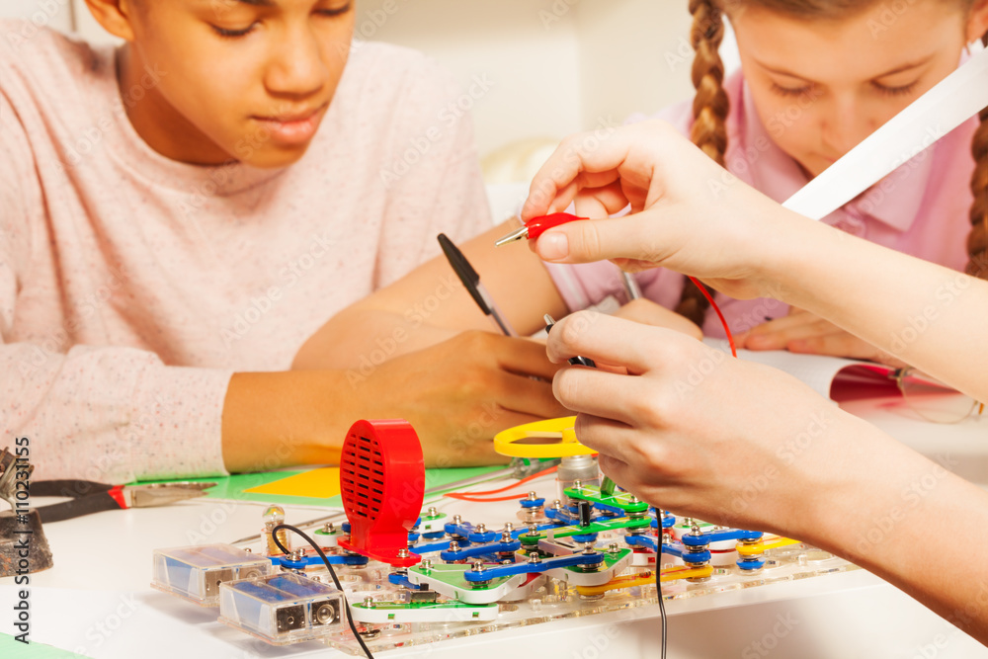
Input: wondering how long the red plastic object at (382, 488) is
Output: ~7.3 cm
Input: Find the real distance, not the image one, between the green snap circuit component at (422, 612) and the red plastic object at (382, 488).
Output: ~7.4 cm
Input: What would a ruler say the green snap circuit component at (422, 612) is, lengthwise?
Output: ~6.9 cm
Input: Give me the range from the camera to the yellow plastic piece at (645, 579).
Output: ~67.7 cm
Input: For this image, determine the depth of the yellow paper.
Output: ~92.4 cm
